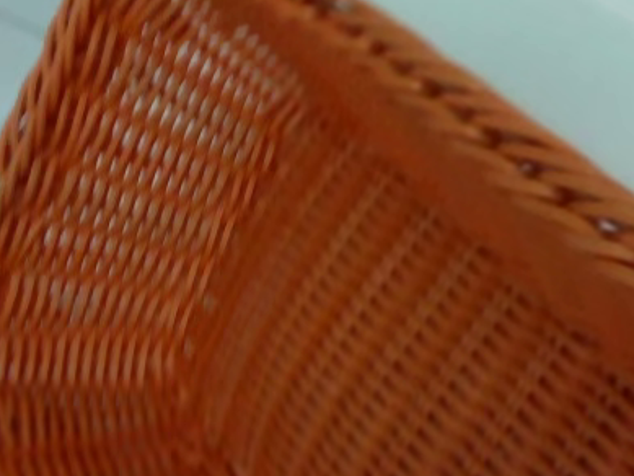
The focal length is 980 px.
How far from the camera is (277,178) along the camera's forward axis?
405 mm

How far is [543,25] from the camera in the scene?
1.131 ft

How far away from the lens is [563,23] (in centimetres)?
33.8

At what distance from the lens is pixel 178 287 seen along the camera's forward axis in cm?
41.2

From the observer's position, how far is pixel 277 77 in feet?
1.27

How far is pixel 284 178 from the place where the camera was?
404mm

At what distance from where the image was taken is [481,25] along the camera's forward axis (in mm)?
367

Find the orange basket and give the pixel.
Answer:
(349, 346)

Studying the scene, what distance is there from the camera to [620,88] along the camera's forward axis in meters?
0.31
